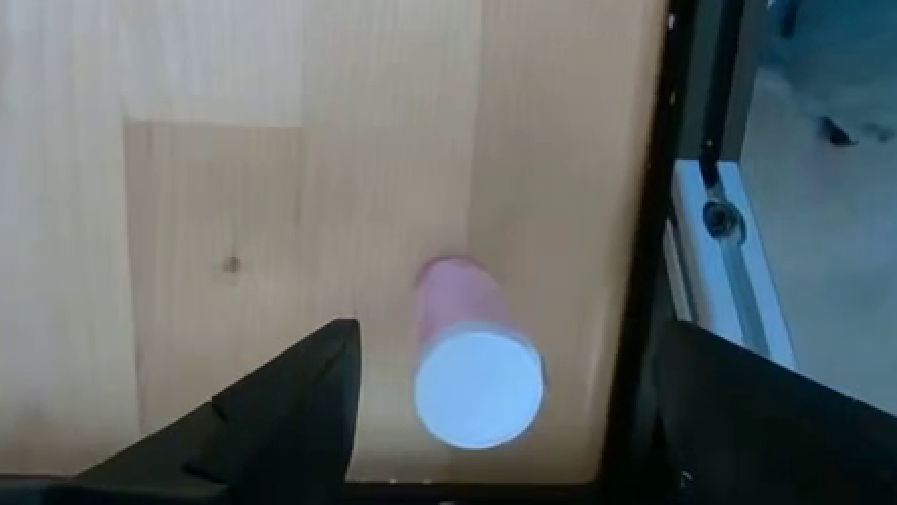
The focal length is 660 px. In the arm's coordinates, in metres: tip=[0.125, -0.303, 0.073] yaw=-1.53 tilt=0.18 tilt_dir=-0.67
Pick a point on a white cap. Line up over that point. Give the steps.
White cap: pixel (481, 382)
Spot straight below the gripper: (475, 297)
Offset right in the picture ≈ 0.000 m
Offset up in the picture ≈ -0.015 m
Picture right, in the arm's axes = (cos(yaw), sin(yaw)) = (cos(-1.53), sin(-1.53)) = (0.041, -0.999)
Picture up, in the arm's axes = (-sin(yaw), cos(yaw)) = (0.999, 0.041)
Move = offset right * picture right + offset up * picture up = 0.000 * (0.041, -0.999) + (-0.015) * (0.999, 0.041) = (-0.015, -0.001) m
New position = tip + move = (0.125, -0.303) + (-0.015, -0.001) = (0.110, -0.304) m
Length of the move = sqrt((-0.015)^2 + (-0.001)^2) = 0.015 m
Lined up already (within 0.02 m)? 0.015 < 0.02, so yes
